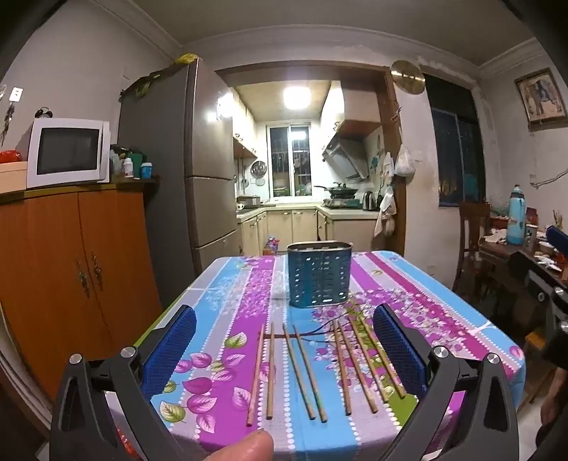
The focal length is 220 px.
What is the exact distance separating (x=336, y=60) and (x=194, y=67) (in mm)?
1195

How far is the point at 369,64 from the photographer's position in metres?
1.291

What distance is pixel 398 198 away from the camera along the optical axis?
1.578 meters

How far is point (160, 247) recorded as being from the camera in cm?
104.8

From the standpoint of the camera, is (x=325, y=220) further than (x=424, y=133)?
Yes

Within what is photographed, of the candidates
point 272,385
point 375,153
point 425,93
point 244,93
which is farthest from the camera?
point 244,93

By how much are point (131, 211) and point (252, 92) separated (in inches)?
91.72

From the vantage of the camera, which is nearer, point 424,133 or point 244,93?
point 424,133

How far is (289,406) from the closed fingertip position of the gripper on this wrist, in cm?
21.5

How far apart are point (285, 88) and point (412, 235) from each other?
7.345 feet

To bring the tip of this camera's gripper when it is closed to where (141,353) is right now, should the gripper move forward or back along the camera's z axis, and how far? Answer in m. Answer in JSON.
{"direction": "back", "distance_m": 0.064}

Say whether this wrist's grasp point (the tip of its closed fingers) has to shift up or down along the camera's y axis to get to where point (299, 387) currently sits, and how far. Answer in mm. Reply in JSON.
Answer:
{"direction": "down", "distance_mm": 178}

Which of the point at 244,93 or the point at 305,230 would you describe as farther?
the point at 305,230

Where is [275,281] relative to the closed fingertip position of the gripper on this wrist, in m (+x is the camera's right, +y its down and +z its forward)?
(-0.023, 0.087, 0.537)

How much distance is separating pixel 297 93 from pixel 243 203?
178.7 centimetres

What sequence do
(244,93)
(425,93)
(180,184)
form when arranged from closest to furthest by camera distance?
(180,184), (425,93), (244,93)

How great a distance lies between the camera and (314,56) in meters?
1.324

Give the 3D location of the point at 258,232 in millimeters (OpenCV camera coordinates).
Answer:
(-306, -108, 2687)

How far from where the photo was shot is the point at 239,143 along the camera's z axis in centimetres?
246.0

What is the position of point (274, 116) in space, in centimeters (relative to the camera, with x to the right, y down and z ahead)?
(-14.5, -212.2, 328.9)

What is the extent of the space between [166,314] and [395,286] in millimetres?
625

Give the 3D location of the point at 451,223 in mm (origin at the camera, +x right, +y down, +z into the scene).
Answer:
(1532, -164, 1551)

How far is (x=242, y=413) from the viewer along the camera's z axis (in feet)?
0.723

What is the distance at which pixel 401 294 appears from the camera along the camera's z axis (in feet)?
1.685

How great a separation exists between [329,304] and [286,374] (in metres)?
0.238

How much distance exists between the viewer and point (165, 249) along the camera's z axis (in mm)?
1046

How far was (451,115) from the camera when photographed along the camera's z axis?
1396 mm
